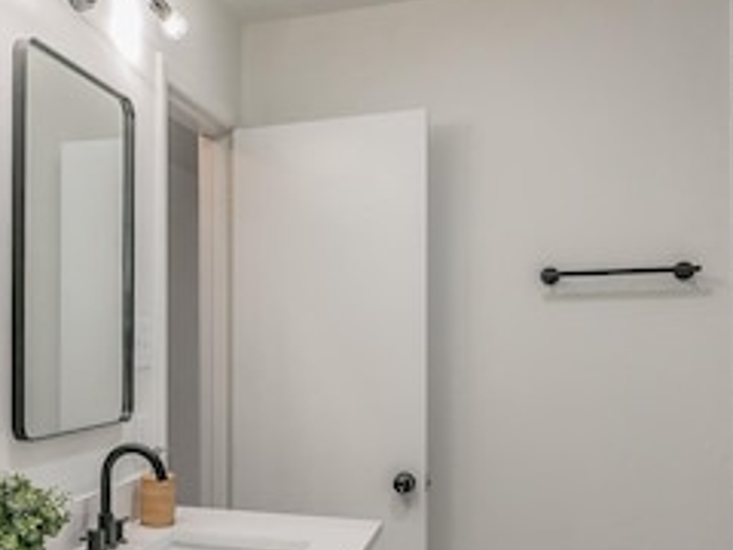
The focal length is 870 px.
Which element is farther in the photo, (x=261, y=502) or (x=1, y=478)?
(x=261, y=502)

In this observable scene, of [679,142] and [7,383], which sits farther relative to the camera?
[679,142]

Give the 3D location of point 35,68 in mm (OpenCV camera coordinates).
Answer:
(-627, -394, 1572)

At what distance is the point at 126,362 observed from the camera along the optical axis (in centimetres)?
194

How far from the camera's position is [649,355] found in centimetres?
272

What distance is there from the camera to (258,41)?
3.00m

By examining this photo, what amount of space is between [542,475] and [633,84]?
1.15 meters

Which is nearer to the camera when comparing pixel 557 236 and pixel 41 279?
pixel 41 279

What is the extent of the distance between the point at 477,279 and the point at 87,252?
137cm

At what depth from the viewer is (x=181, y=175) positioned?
3302 mm

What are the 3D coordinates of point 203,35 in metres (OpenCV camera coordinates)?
(-0.50, -0.71, 2.60)

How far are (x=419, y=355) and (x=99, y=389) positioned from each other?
43.7 inches

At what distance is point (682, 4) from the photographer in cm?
279

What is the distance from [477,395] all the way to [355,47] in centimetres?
117

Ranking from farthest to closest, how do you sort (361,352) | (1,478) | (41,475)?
(361,352), (41,475), (1,478)

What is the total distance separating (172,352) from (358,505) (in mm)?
998

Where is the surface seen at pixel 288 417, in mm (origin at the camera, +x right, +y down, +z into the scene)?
(-253, 444, 2696)

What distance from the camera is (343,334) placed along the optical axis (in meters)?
2.69

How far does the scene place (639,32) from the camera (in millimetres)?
2798

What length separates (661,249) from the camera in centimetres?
273

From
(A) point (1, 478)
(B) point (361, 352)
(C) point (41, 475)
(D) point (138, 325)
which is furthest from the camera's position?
(B) point (361, 352)

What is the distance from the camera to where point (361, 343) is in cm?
267

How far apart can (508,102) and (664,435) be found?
3.48 feet
